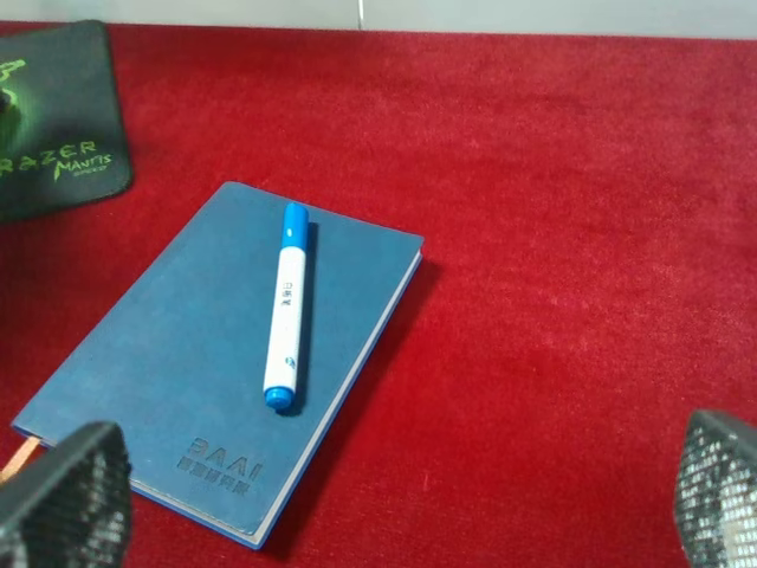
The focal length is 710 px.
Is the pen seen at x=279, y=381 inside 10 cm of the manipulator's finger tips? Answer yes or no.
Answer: No.
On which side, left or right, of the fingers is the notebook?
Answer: From what I can see, left.
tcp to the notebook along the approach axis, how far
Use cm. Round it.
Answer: 26 cm forward.
